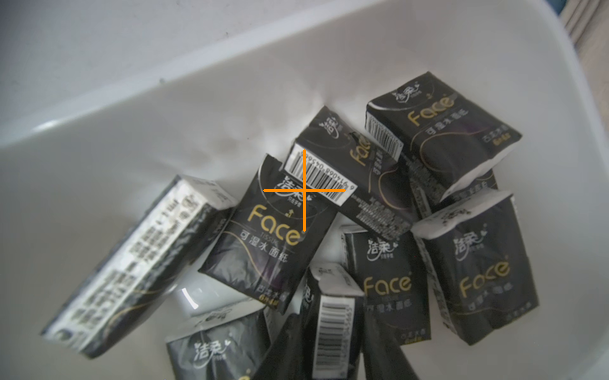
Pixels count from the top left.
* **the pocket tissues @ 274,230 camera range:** 10 centimeters.
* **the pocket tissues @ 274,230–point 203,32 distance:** 11 centimeters.
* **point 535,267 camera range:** 12 centimeters.
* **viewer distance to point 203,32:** 12 centimeters.
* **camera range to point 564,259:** 11 centimeters.
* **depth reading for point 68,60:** 11 centimeters.
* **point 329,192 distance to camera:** 11 centimeters.
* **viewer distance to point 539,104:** 10 centimeters.
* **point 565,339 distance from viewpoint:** 10 centimeters.
